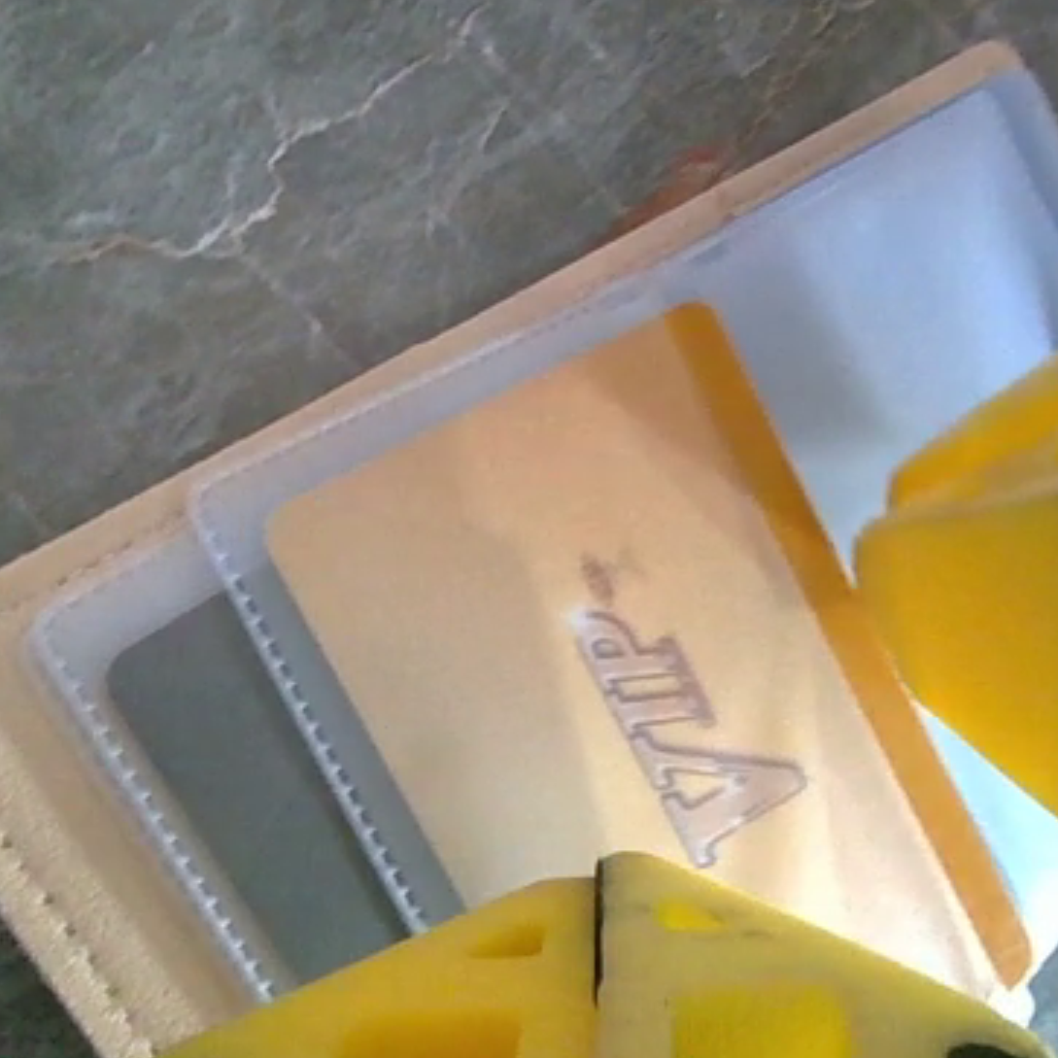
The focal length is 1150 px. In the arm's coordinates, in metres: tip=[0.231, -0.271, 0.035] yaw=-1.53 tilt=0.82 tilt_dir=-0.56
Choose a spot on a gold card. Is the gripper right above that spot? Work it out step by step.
Gold card: at (581, 610)
Going straight down, the gripper lands at: (513, 893)
Offset right in the image ~ 0.007 m
Offset up in the image ~ 0.028 m
Image right, in the arm's axes = (cos(yaw), sin(yaw)) = (cos(-1.53), sin(-1.53)) = (0.041, -0.999)
Image up, in the arm's axes = (-sin(yaw), cos(yaw)) = (0.999, 0.041)
Move = offset right * image right + offset up * image up = 0.007 * (0.041, -0.999) + 0.028 * (0.999, 0.041) = (0.028, -0.006) m
Target = tip + move = (0.231, -0.271) + (0.028, -0.006) = (0.259, -0.277) m
Length of the move = sqrt(0.028**2 + (-0.006)**2) = 0.029 m
Lined up (within 0.02 m)? 0.029 >= 0.02, so no
